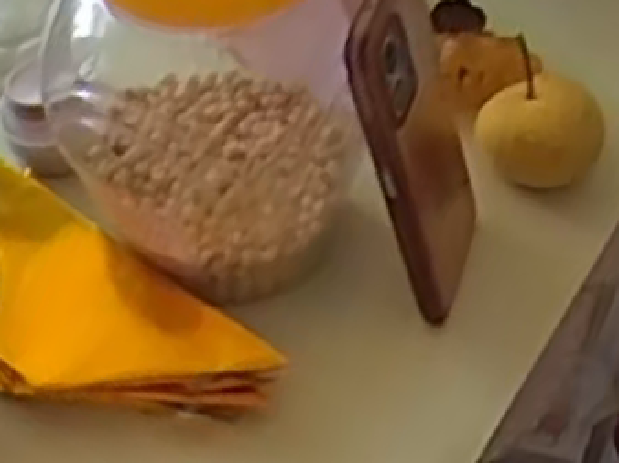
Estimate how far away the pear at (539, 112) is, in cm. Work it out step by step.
Edges: (492, 96), (587, 172)
True span ≈ 6.1 cm
Span in the image = √((587 - 492)² + (172 - 96)²) = 122 px
Focal length ≈ 1210 px
Depth = focal length × true span / span in the image = 1210 × 6.1 / 122 = 60.5 cm
